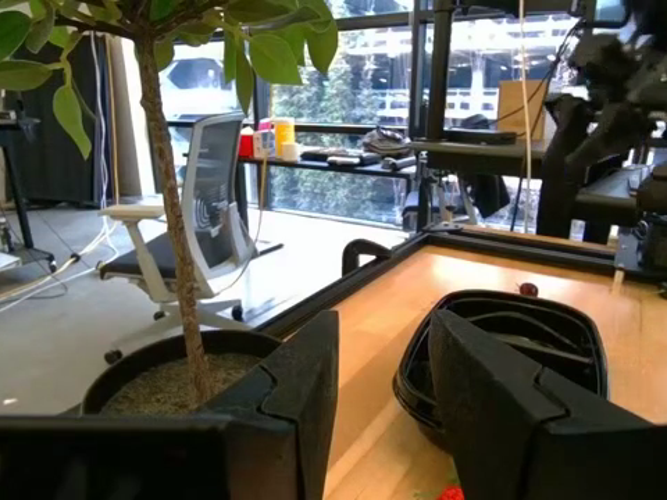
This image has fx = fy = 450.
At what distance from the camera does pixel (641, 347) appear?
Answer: Approximately 46.9 cm
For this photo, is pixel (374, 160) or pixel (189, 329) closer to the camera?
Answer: Pixel (189, 329)
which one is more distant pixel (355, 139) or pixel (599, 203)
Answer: Pixel (355, 139)
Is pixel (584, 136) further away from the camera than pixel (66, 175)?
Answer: Nope
